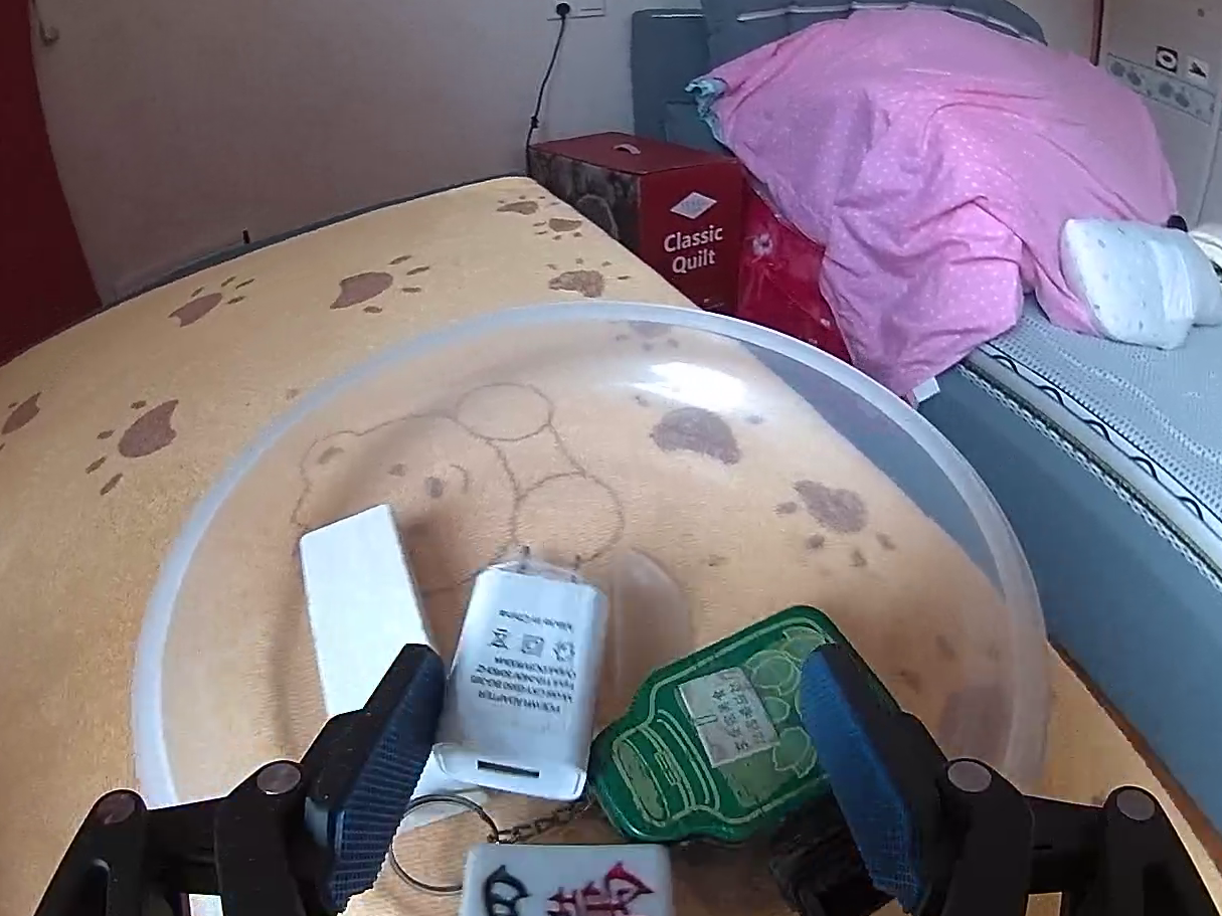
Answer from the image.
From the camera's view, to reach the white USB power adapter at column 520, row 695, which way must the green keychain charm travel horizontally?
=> left
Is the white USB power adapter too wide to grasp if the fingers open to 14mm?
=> Yes.
